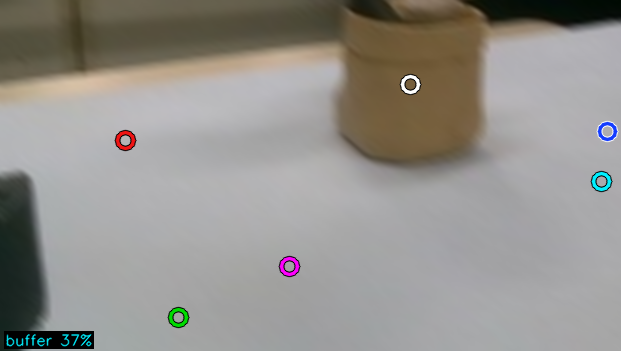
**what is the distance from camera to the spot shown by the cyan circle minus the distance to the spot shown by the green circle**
119 mm

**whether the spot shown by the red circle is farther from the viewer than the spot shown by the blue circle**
No

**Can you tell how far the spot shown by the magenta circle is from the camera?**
266 mm

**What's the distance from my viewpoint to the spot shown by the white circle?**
331 mm

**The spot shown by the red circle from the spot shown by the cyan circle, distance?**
265 mm

